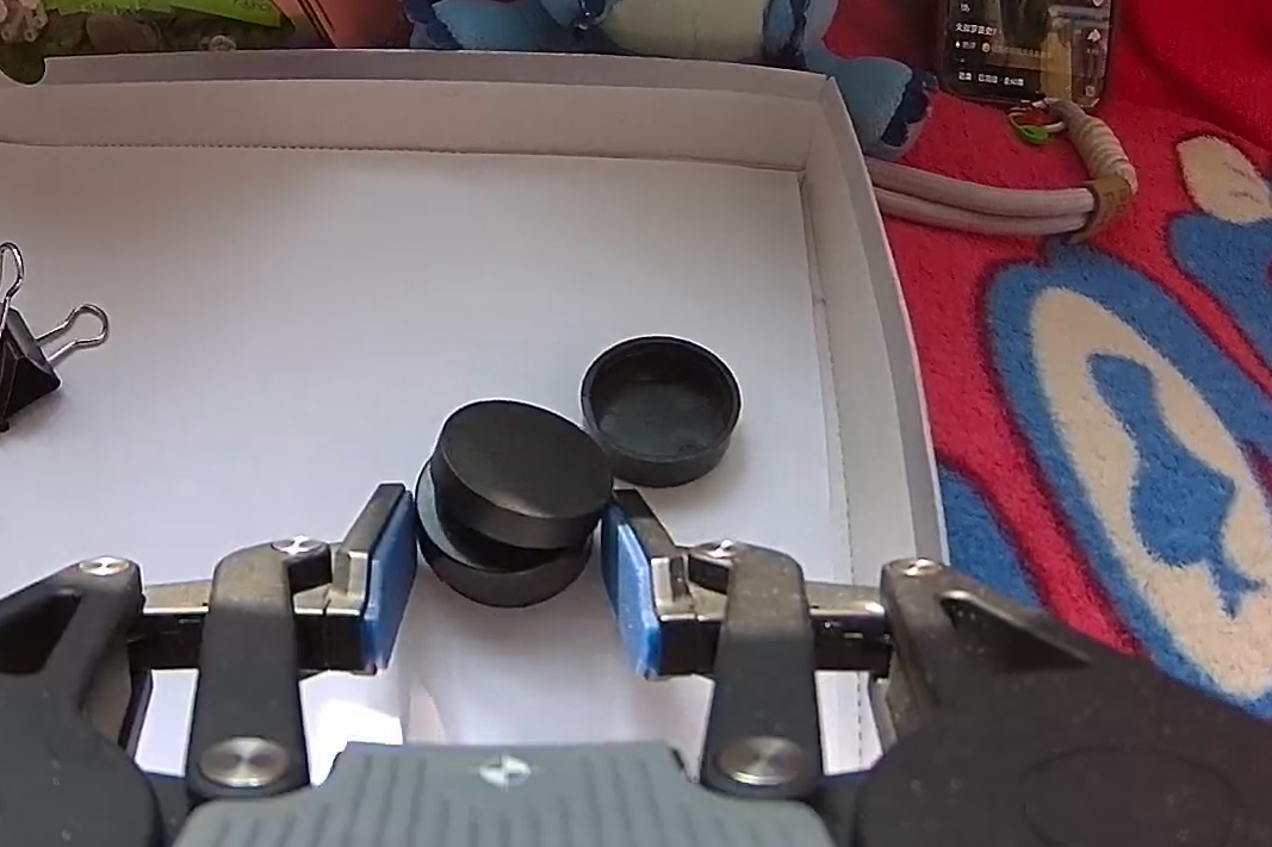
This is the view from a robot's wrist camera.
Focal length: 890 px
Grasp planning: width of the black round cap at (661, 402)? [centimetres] 3.3 centimetres.
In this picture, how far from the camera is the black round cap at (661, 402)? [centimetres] 18.6 centimetres.
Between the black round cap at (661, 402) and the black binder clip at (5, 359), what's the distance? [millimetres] 155 millimetres.
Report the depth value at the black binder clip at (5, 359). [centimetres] 19.2 centimetres.
